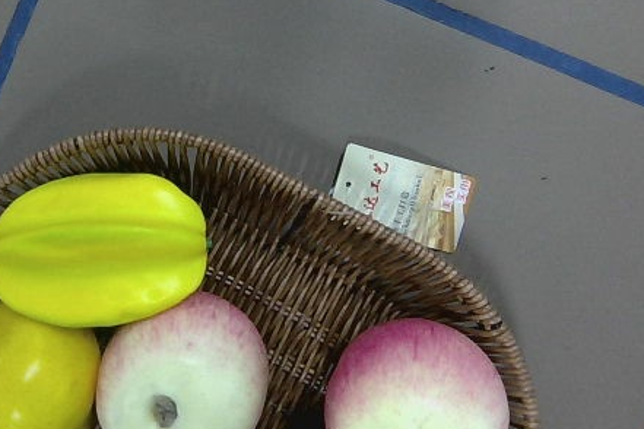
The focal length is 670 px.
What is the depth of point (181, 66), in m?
0.36
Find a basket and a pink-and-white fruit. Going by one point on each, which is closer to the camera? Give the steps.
Basket: at (317, 273), depth ~ 35.2 cm
Pink-and-white fruit: at (415, 404), depth ~ 28.0 cm
Compare the depths: 28.0 < 35.2
Closer to the camera: pink-and-white fruit
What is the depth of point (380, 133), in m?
0.36
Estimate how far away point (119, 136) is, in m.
0.32
